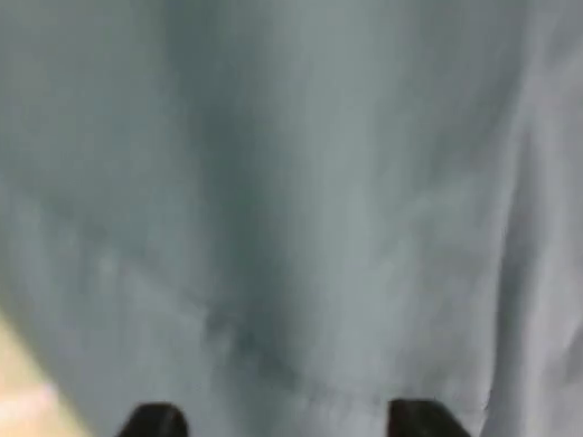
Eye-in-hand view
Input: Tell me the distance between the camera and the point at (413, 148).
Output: ~23.4 centimetres
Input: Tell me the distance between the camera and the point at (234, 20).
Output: ~21.1 centimetres
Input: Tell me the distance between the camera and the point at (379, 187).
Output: ~23.1 centimetres
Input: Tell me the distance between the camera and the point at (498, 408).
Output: ~25.5 centimetres
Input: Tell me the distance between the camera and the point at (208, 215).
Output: ~21.5 centimetres
